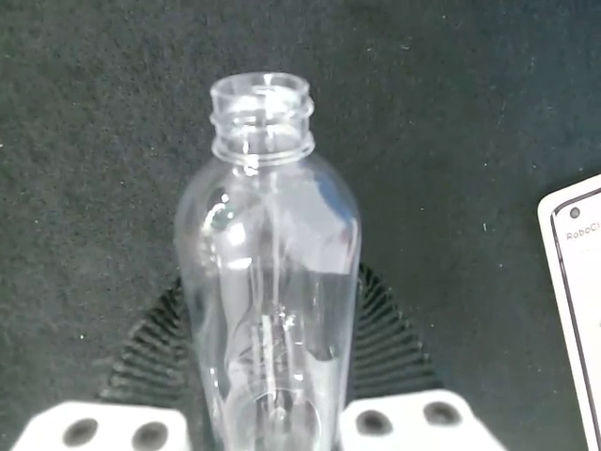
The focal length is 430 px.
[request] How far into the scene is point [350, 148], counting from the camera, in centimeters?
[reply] approx. 17.9 cm
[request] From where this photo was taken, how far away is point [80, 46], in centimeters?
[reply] approx. 16.2 cm
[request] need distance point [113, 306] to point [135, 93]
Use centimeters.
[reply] approx. 8.8 cm
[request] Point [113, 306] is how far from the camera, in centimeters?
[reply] approx. 17.9 cm
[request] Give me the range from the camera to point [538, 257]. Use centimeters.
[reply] approx. 19.6 cm
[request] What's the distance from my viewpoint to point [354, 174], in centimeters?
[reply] approx. 18.1 cm
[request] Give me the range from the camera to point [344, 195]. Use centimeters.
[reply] approx. 18.1 cm
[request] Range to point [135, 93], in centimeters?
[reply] approx. 16.7 cm
